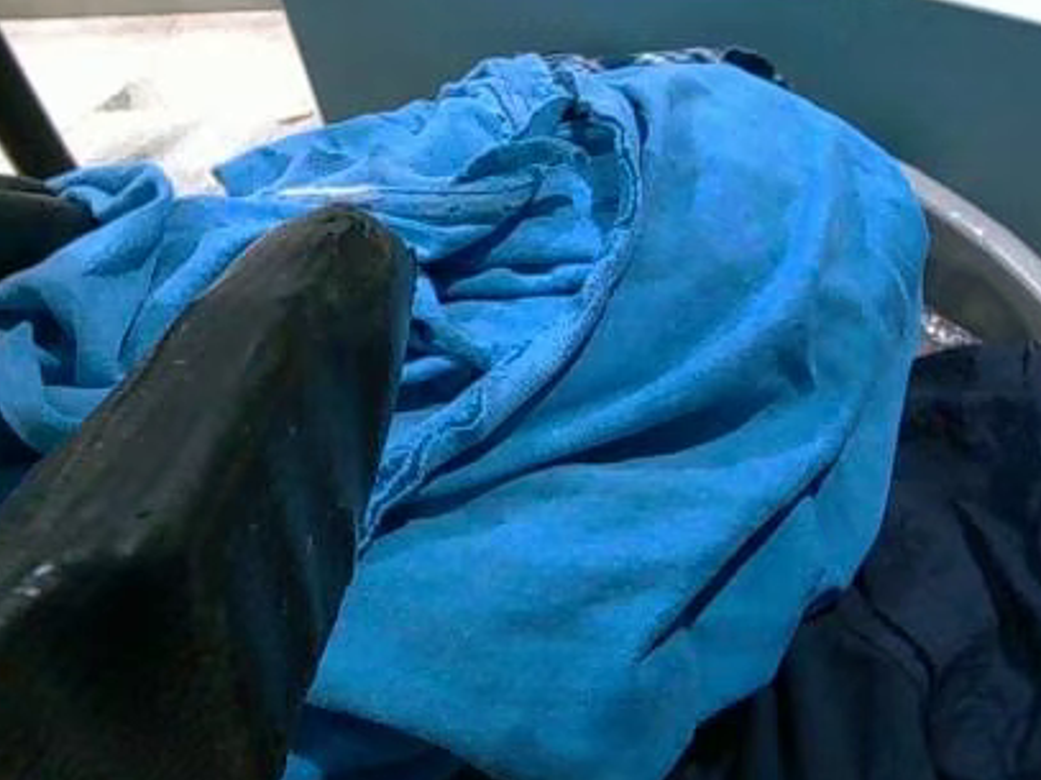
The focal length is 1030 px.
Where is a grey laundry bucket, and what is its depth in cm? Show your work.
Location: (988, 282)
Edges: (945, 315), (1005, 229)
Span in the image = sqrt((1005 - 945)^2 + (315 - 229)^2) = 105 px
Physical span: about 3.6 cm
Depth = focal length * physical span / span in the image = 1030 * 3.6 / 105 = 35.3 cm
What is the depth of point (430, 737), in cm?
19.1
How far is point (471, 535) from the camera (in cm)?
20.3
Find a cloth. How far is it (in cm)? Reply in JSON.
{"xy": [663, 320], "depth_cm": 24.2}
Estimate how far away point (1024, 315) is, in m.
0.338
